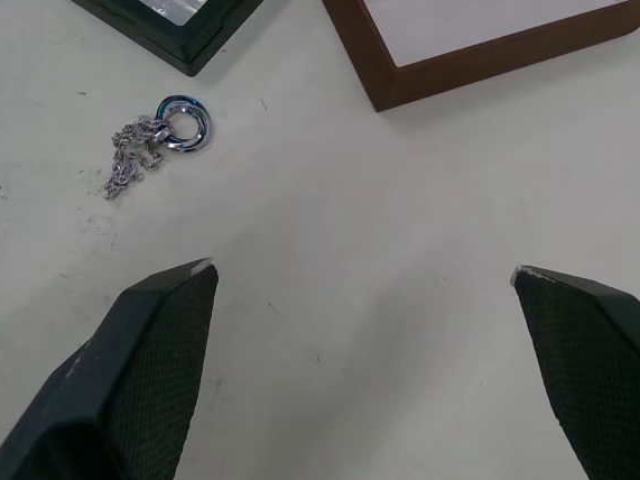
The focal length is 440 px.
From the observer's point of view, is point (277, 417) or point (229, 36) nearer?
point (277, 417)

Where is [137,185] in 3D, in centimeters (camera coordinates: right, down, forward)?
(-6.9, -2.0, 16.7)

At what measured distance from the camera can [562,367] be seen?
0.269 feet

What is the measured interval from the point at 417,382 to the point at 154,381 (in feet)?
0.374

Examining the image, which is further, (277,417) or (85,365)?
(277,417)

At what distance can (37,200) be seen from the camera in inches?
6.31

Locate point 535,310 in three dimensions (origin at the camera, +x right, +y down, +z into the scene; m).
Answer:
(0.046, 0.015, 0.092)

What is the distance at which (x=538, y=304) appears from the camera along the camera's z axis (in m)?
0.091

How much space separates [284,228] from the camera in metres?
0.170

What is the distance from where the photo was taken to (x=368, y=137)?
0.186 m

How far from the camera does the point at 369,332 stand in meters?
0.163

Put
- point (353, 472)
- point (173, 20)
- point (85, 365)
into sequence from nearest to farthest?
point (85, 365), point (353, 472), point (173, 20)

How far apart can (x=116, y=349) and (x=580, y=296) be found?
0.076 metres

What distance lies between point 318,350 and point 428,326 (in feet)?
0.140

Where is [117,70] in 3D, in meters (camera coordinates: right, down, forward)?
(-0.081, -0.068, 0.178)

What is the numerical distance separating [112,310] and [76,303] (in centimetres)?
9.8

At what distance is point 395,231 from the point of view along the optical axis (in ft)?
0.577

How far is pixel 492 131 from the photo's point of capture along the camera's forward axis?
0.195 m

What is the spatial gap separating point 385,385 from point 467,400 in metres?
0.030

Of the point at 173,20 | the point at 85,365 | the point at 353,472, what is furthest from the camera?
the point at 173,20

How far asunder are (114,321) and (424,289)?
0.125 m

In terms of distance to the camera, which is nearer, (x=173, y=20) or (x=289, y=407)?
(x=289, y=407)

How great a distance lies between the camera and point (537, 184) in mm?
191
